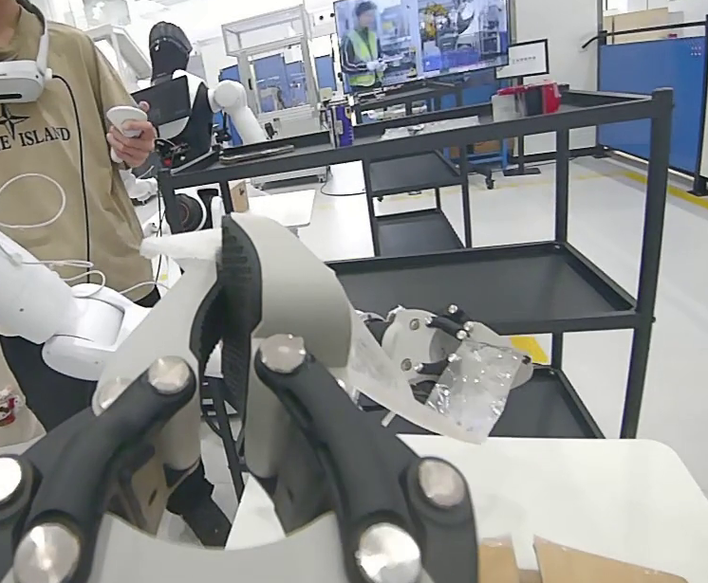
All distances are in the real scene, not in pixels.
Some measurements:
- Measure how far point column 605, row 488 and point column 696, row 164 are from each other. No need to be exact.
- 3.0 m.
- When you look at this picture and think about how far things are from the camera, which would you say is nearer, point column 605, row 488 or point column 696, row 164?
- Point column 605, row 488.
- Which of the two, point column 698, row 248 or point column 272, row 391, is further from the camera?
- Point column 698, row 248.
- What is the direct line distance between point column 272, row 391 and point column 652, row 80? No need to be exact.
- 3.7 m.
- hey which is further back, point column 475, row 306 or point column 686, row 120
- Point column 686, row 120.
